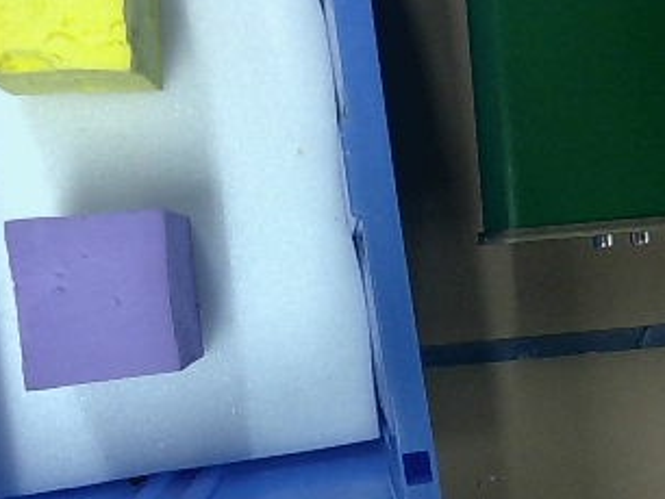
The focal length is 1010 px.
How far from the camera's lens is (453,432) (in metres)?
0.445

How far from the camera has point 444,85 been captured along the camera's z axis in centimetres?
44.7

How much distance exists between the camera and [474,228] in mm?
446

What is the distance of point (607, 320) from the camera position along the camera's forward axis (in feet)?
1.458

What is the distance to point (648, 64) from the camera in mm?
377

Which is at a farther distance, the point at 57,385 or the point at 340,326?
the point at 340,326

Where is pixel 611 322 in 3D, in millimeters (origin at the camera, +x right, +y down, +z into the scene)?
(123, 32, 444)

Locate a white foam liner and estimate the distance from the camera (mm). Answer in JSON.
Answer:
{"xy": [255, 133], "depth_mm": 416}

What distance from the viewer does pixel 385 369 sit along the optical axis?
1.021 ft

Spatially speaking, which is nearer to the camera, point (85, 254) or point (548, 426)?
point (85, 254)

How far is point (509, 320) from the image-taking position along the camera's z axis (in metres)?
0.445

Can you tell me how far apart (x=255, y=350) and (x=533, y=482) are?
0.140 metres

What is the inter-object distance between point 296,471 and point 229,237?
0.328 feet

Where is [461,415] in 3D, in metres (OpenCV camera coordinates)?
(0.058, 0.074, 0.445)

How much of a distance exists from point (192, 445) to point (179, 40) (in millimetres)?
167

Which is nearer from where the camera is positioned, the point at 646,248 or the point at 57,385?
the point at 57,385

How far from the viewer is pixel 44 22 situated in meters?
0.359

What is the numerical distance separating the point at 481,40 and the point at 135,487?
23.0 cm
